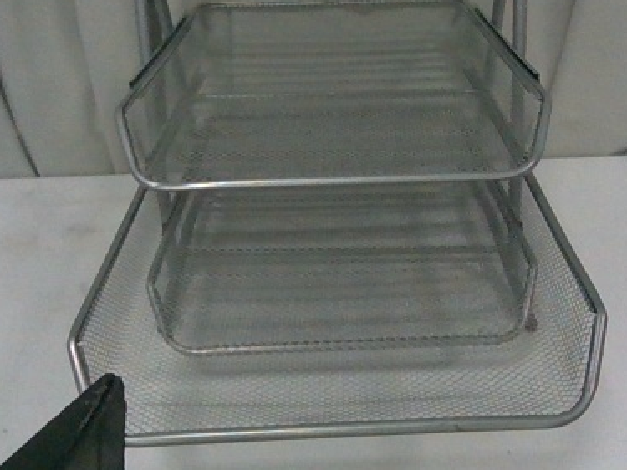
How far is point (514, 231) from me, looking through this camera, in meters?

Somewhere near 0.460 m.

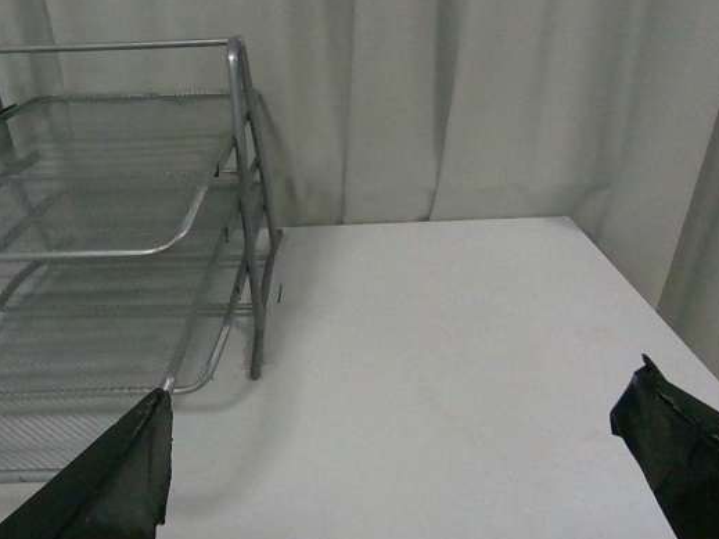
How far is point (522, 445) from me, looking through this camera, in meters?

Somewhere near 0.435 m.

